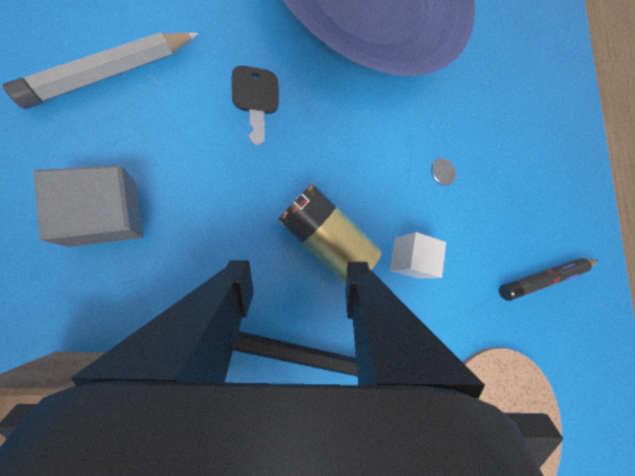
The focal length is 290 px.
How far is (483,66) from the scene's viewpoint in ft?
0.739

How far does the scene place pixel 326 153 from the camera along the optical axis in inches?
6.72

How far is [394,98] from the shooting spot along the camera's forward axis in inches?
7.59

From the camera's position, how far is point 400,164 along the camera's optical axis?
0.610ft

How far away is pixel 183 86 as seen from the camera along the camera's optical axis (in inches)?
5.92

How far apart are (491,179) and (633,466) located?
0.235 m

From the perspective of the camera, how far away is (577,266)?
20.8 cm

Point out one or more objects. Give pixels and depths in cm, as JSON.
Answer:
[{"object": "coin", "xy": [442, 171], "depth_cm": 19.4}, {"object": "marker", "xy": [544, 278], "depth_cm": 19.6}, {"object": "cube", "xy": [418, 256], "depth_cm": 15.5}, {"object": "pencil", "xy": [295, 354], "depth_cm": 13.9}, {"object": "battery", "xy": [328, 232], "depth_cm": 13.6}, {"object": "key", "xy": [255, 97], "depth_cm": 15.9}]

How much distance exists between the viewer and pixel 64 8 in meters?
0.138

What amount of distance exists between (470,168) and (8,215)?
255mm

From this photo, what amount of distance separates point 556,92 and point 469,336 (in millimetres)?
230

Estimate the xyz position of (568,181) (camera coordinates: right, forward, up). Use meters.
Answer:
(0.207, 0.236, 0.046)

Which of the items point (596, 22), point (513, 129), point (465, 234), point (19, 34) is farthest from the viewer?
point (596, 22)

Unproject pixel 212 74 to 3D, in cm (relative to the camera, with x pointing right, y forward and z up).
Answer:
(-5.7, 15.6, 8.8)

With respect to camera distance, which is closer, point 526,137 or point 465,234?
point 465,234

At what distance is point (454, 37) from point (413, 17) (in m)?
0.033

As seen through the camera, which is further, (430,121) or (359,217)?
(430,121)

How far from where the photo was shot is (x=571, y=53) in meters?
0.266
